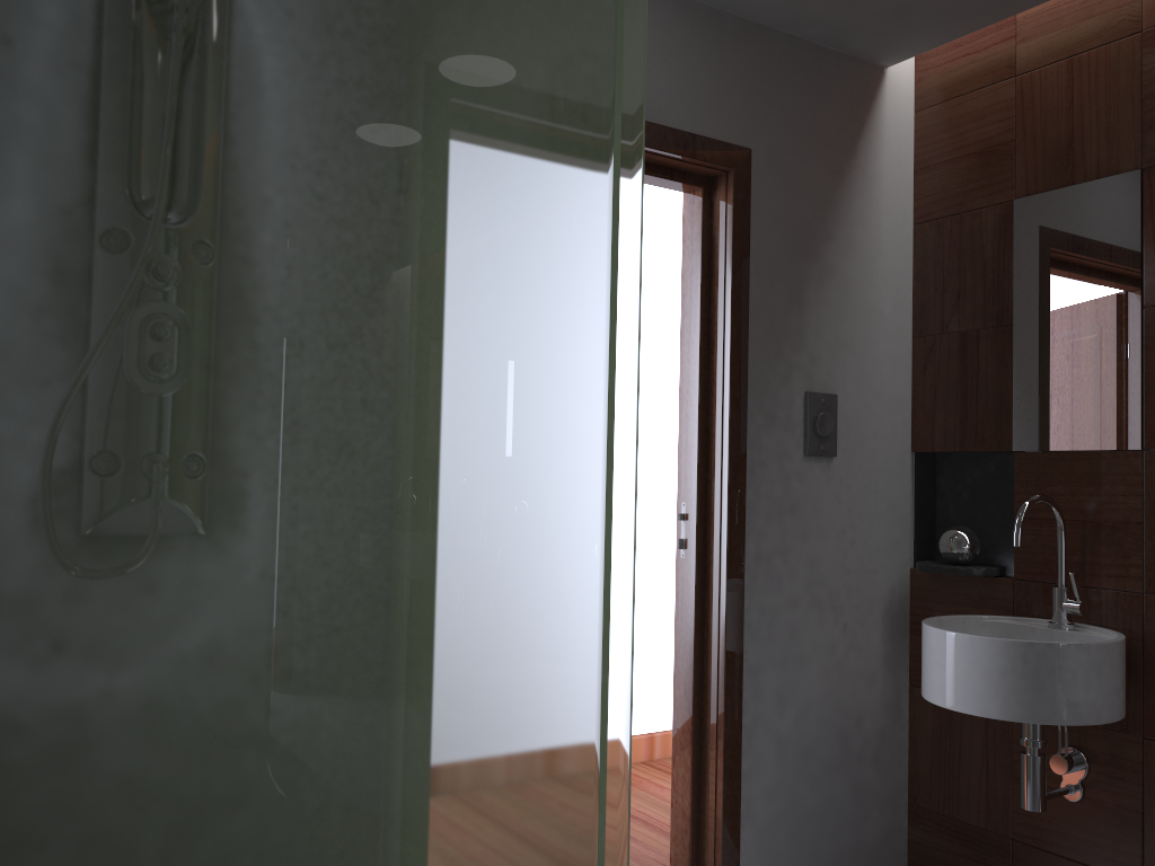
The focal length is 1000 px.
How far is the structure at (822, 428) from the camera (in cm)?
256.3
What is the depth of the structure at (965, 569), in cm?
261.5
